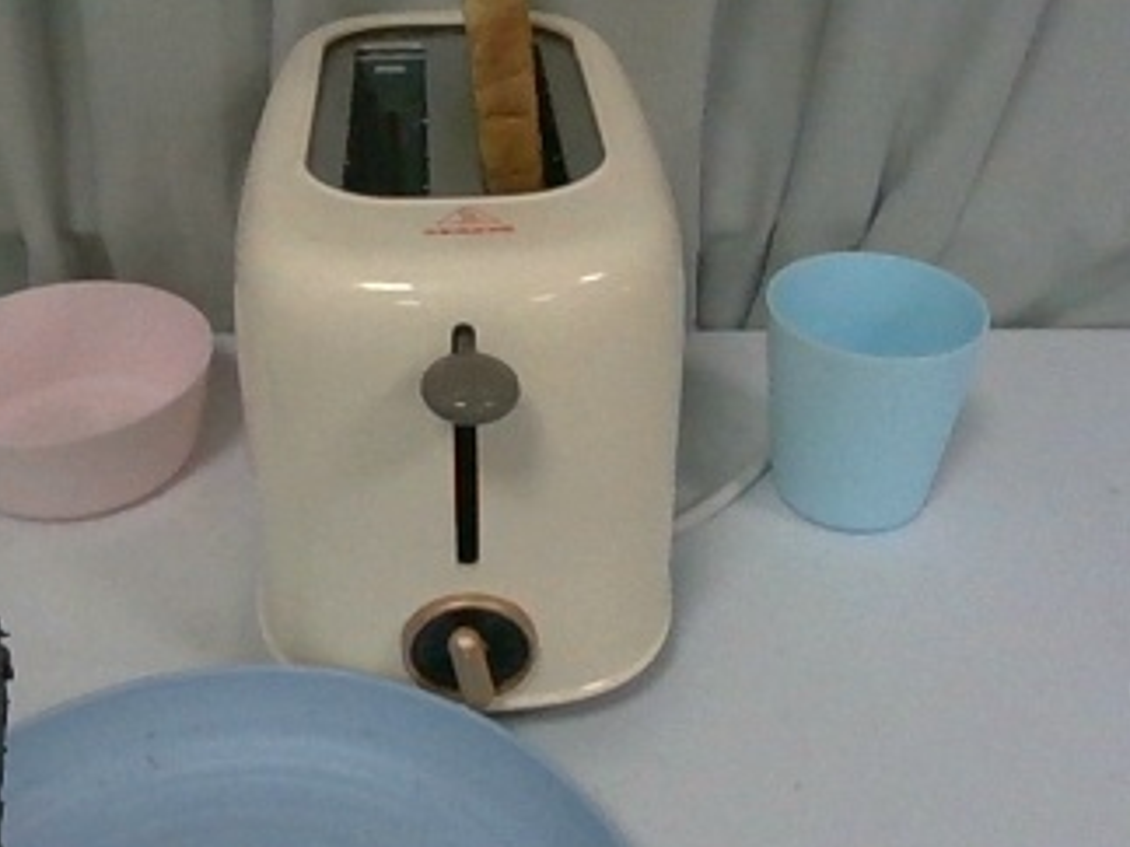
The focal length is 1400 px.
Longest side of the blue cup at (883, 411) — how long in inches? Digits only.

4.1

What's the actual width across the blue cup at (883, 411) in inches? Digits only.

2.6

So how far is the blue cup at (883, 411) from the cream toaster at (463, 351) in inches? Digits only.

7.6

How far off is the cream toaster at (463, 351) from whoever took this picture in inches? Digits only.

13.9

